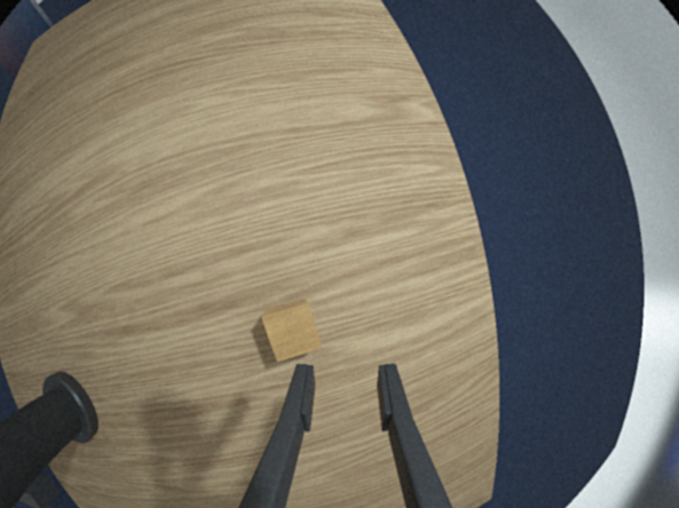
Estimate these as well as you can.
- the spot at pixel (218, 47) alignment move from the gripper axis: left: 0.15 meters and up: 0.24 meters
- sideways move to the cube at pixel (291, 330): left: 0.04 meters
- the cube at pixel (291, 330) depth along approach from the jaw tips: 0.08 meters
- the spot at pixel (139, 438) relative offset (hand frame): left: 0.23 meters, down: 0.17 meters and forward: 0.02 meters
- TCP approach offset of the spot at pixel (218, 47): 0.22 meters
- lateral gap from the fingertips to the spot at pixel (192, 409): left: 0.15 meters
